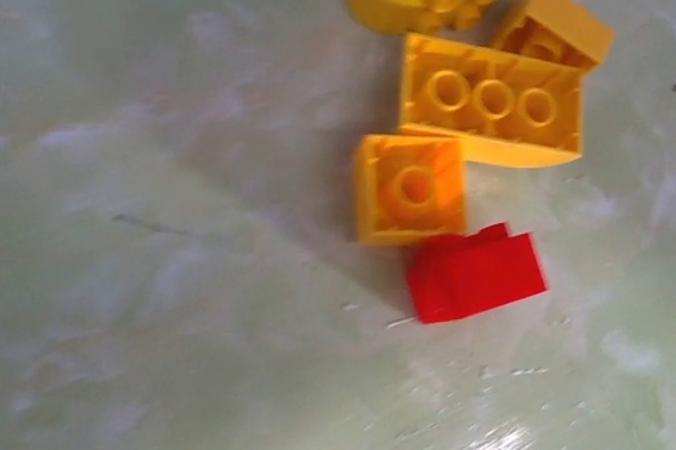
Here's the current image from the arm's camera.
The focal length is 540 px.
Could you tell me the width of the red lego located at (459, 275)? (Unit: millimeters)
Around 24 millimeters, I'd say.
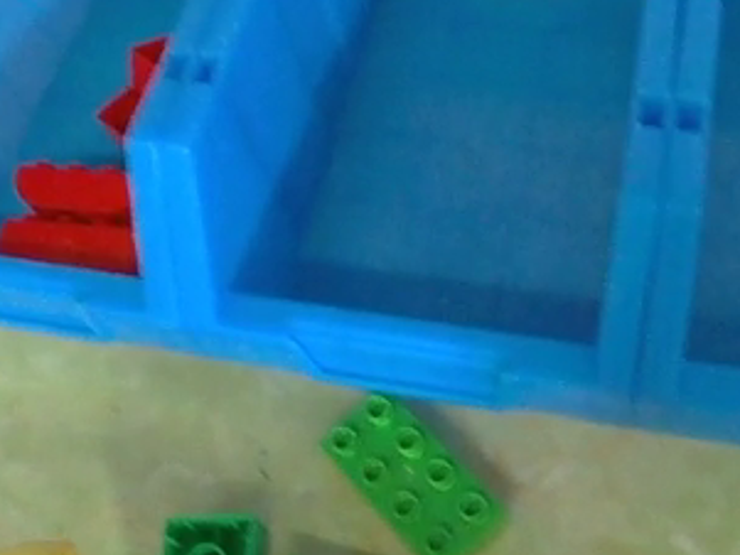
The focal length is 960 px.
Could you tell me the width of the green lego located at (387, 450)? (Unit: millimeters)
Around 30 millimeters, I'd say.
